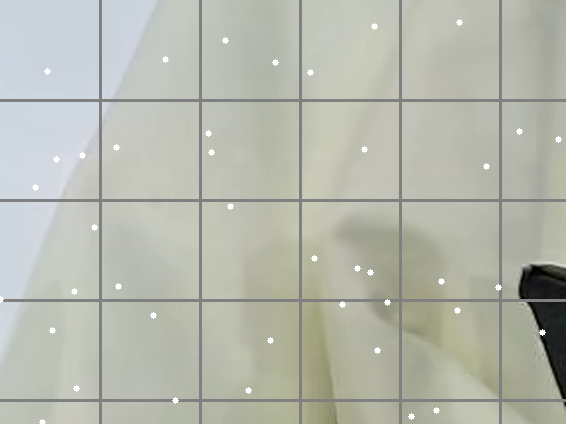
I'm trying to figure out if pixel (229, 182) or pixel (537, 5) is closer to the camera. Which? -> Pixel (229, 182) is closer to the camera.
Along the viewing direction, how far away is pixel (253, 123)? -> It's about 7.2in away.
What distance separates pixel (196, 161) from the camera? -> I'd estimate 6.8in.
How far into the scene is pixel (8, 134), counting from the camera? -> The camera is 7.1in from pixel (8, 134).
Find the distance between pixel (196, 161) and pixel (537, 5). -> Around 5.3in.
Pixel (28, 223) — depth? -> I'd say 6.4in.
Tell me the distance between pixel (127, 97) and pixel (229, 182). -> The distance is about 1.8in.
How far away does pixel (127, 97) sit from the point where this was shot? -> 7.3in from the camera.
